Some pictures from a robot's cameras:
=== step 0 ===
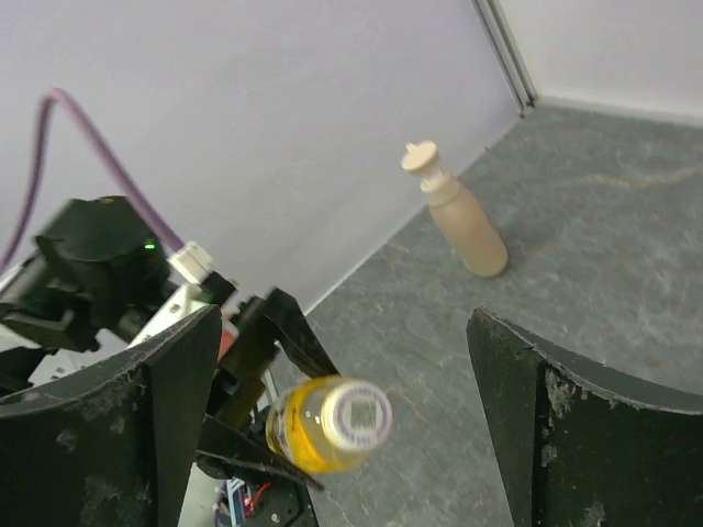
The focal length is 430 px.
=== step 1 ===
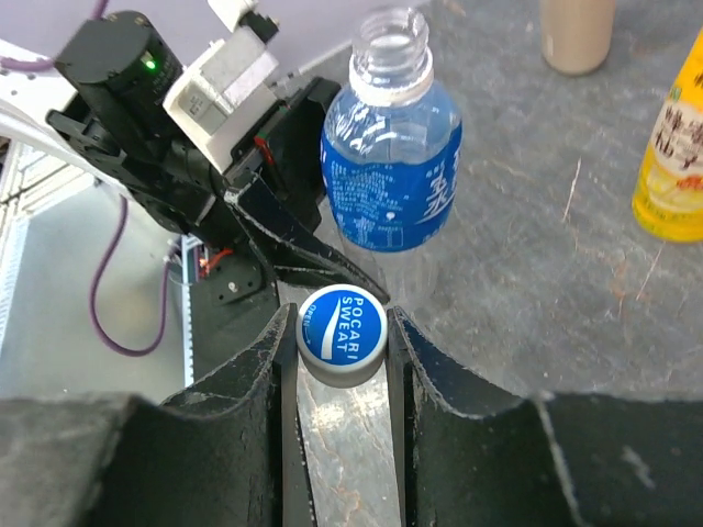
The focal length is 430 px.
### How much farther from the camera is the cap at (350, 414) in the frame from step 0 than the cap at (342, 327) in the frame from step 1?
0.065 meters

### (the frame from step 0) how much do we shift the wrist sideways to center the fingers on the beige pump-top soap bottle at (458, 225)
right by 0.145 meters

